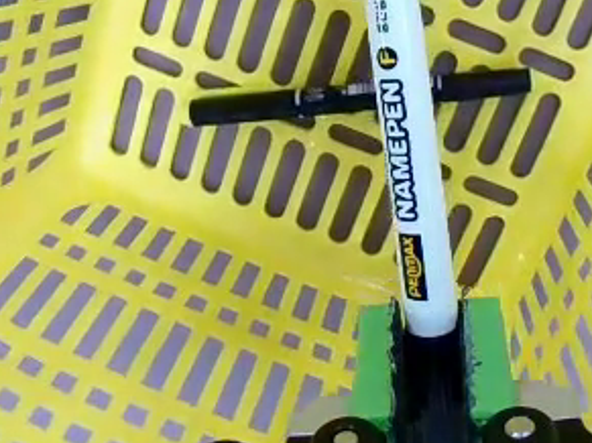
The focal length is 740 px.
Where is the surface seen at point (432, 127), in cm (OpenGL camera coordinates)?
(2.4, 1.6, -12.7)

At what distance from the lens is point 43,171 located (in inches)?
11.02

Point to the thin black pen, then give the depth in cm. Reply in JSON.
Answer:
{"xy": [326, 100], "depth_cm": 26.2}

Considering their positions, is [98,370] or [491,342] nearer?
[491,342]

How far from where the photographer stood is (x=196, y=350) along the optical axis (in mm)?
247

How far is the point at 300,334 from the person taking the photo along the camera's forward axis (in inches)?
10.52

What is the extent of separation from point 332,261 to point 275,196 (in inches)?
1.37

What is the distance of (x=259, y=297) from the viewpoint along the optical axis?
27.6 cm

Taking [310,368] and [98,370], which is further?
[310,368]

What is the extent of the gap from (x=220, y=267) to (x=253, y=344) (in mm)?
40

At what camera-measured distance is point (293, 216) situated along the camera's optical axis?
11.62 inches

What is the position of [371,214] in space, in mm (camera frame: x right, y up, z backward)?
(29, 3, -289)

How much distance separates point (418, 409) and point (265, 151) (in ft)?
0.542

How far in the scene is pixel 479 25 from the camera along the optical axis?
249 millimetres

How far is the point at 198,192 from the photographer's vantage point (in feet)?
0.979

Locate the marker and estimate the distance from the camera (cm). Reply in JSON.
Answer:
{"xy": [395, 122], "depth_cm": 12.8}

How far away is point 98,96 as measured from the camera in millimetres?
287

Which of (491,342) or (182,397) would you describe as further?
(182,397)

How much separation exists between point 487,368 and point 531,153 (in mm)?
160
